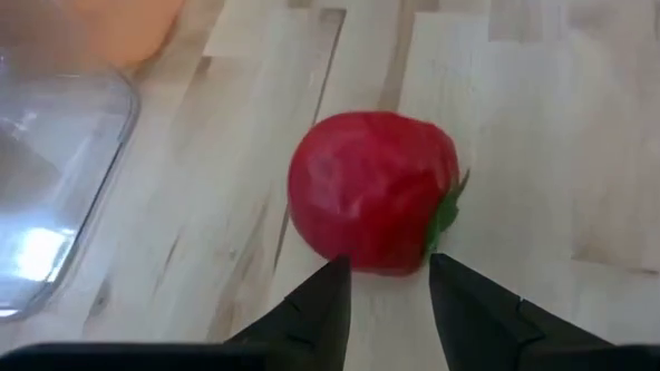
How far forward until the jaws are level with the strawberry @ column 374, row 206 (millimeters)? Approximately 12 mm.
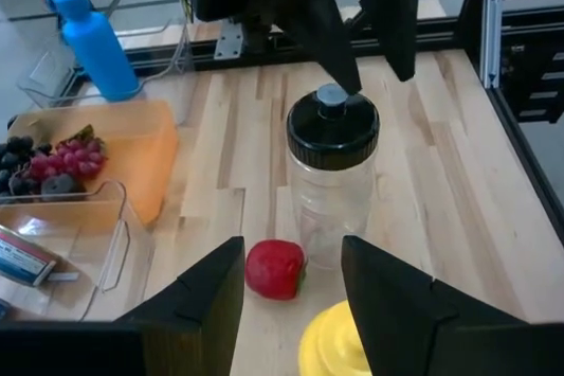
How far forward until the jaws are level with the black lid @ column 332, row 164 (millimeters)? Approximately 135 mm.
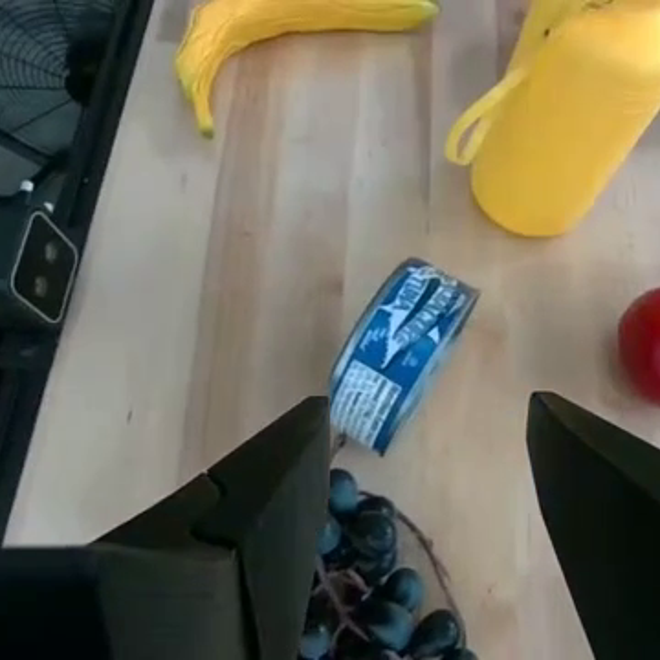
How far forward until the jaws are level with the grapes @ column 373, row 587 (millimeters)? Approximately 97 mm.
